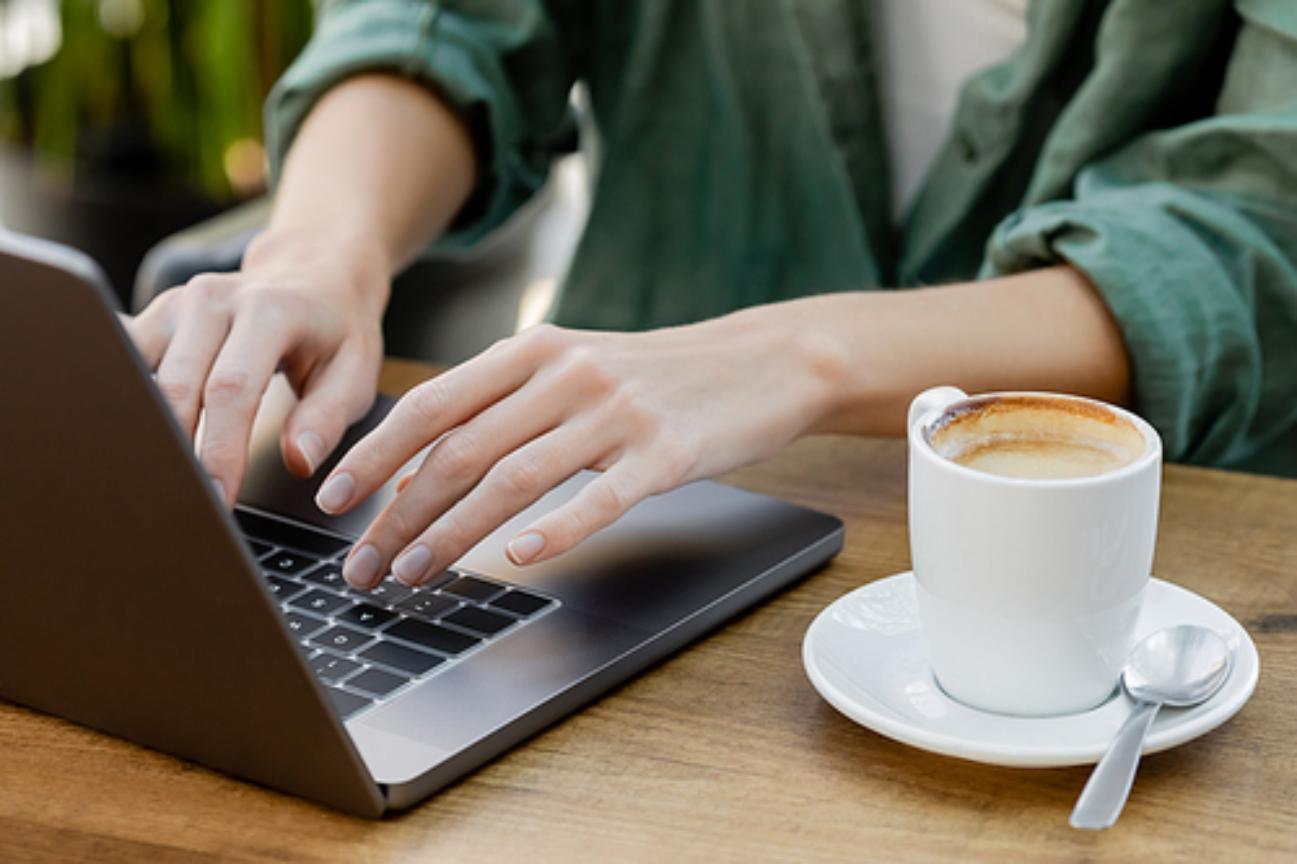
How far back from the lens is the cup of coffee located at (1031, 543)?
A) 930 millimetres
B) 591 millimetres
=> B
depth check: the spot at (815, 333) beyond the metal spoon located at (1153, 688)?
A) Yes
B) No
=> A
What's the camera depth reading for the white saucer located at (927, 720)?
A) 618 millimetres
B) 370 millimetres
=> A
depth of the spot at (483, 585)
A) 1159 millimetres
B) 1939 millimetres
C) 693 millimetres
D) 414 millimetres
=> C
the depth at the spot at (1111, 657)?
A) 617 millimetres
B) 1217 millimetres
=> A
Is the spot at (997, 605) less than 1100 millimetres out from the lens?
A) Yes
B) No
=> A
For the log: distance between the white saucer located at (927, 720) and the cup of coffee located at (1031, 543)?
A) 30 millimetres
B) 68 millimetres
C) 45 millimetres
=> B
